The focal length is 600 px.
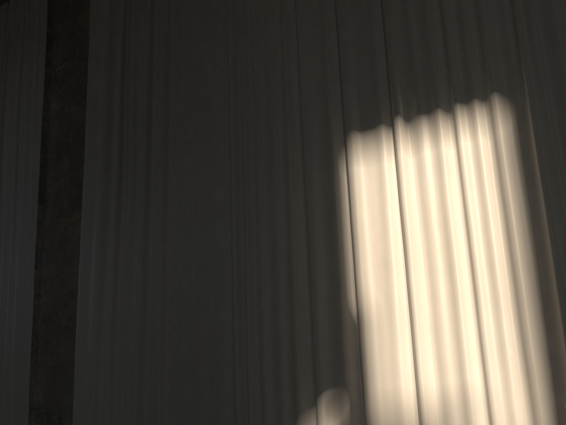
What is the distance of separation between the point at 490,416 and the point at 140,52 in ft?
22.8

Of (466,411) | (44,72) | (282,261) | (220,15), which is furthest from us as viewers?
(44,72)

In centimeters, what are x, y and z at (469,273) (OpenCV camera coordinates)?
(187, 61, 597)

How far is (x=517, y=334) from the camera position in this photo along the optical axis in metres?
5.53

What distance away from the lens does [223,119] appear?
803cm

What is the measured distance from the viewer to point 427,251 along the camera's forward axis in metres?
6.21

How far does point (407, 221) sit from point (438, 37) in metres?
2.15

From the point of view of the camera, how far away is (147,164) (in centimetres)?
847

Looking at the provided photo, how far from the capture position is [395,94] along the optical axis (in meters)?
6.84

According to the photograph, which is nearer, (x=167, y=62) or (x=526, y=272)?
(x=526, y=272)

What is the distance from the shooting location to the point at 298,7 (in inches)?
313

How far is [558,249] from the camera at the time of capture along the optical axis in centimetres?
558

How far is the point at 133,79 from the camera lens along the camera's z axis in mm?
9083

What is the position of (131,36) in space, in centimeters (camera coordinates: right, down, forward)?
(-221, -255, 938)

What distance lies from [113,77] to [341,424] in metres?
6.19

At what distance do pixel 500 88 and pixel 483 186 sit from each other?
1.06 meters

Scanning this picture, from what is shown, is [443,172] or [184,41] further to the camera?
[184,41]

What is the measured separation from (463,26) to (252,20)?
283cm

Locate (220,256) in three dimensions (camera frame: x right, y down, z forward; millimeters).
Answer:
(-769, 544, 7417)

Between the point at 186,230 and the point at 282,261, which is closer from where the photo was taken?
the point at 282,261

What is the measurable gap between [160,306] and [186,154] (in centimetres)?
204

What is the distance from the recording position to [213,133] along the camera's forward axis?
317 inches

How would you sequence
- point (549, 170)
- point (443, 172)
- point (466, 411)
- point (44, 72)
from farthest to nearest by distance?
point (44, 72) → point (443, 172) → point (549, 170) → point (466, 411)
